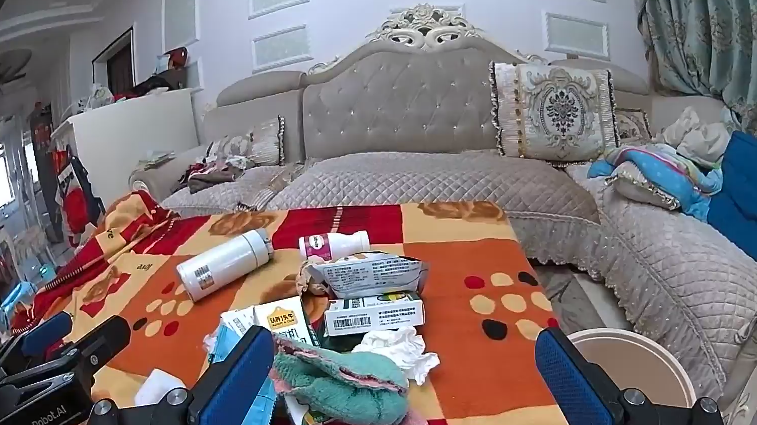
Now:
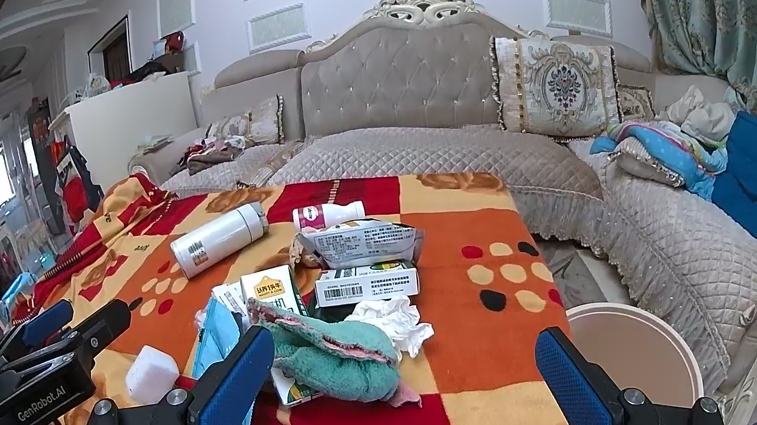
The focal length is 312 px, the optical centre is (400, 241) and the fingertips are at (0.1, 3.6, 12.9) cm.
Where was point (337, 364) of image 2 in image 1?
[351, 393]
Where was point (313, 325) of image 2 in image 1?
[329, 356]
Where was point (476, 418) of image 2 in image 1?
out of view
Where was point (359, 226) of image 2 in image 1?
[367, 259]
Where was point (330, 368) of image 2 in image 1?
[345, 397]
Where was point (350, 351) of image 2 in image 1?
[364, 381]
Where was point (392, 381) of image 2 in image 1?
[403, 408]
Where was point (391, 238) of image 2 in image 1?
[398, 270]
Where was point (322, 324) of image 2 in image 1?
[337, 355]
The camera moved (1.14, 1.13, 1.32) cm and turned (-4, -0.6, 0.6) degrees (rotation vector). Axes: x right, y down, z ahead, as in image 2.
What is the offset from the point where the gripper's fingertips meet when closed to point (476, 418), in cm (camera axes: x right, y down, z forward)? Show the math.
Same point in image 1: out of view, so can't triangulate
Estimated depth ≈ 20.8 cm
Right of the camera ≈ 5.9 cm
Down from the camera ≈ 13.7 cm
Offset = (right, down, depth) - fingertips = (5.9, 13.7, 20.8) - (0.1, 3.6, 12.9) = (5.8, 10.1, 7.9) cm
If I closed now, would that point be between the fingertips? no
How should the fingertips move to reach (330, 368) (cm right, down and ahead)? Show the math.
Same point in image 1: (345, 397)
Lens distortion: significant, but it mostly cancels in the depth
With the camera's turn undone = (345, 397) rotated by (4, 0.6, -0.6) degrees = (352, 371)
Shift in x = 352 - 330 = 22 px
Pixels from centre = 352 - 400 = -48 px
Depth = (focal length · move right - pixels from centre · move ahead) / shift = (312 · 1.14 - (-48) · 1.32) / 22 = (355.68 - (-63.36)) / 22 = 419.04 / 22 = 19.0 cm
Right of the camera ≈ -4.6 cm
Down from the camera ≈ 8.4 cm
Offset = (right, down, depth) - fingertips = (-4.6, 8.4, 19.0) - (0.1, 3.6, 12.9) = (-4.7, 4.8, 6.1) cm
If I closed now, would that point be between the fingertips? no
